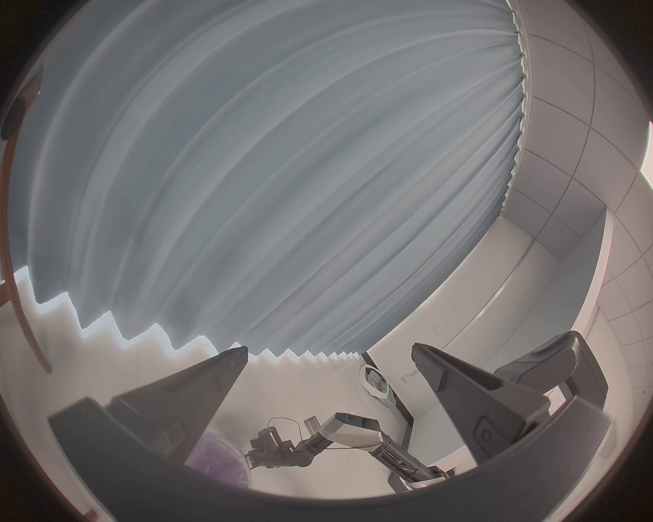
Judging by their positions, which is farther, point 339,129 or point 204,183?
point 339,129

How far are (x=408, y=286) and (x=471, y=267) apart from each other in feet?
4.196

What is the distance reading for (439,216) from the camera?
0.901 m

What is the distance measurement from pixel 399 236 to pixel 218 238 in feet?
2.499

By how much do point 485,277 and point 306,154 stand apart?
2419 mm

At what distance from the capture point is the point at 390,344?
206.2 centimetres

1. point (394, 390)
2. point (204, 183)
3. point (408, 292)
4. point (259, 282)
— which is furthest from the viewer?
point (394, 390)

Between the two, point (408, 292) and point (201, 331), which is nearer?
point (201, 331)

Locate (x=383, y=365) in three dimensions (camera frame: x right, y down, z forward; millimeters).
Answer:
(736, 1328, 2003)

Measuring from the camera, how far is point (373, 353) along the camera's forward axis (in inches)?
83.61

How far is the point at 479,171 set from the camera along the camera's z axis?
2.718 feet

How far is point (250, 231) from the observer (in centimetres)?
50.0

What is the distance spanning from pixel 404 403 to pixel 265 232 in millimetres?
2440

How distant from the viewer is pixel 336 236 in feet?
2.127

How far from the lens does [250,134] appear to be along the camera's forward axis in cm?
30.7

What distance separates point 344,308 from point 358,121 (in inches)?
35.07

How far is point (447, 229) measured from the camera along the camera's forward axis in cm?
106.0

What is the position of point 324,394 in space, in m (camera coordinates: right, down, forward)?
(-0.011, 0.918, 1.044)

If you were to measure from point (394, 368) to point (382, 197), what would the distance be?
2.147 meters

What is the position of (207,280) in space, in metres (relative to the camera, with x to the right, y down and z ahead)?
(-0.406, 0.066, 0.538)

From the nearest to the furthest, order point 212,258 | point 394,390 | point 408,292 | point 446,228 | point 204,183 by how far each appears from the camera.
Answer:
point 204,183, point 212,258, point 446,228, point 408,292, point 394,390

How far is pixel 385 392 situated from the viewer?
1582mm

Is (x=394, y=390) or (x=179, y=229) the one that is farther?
(x=394, y=390)
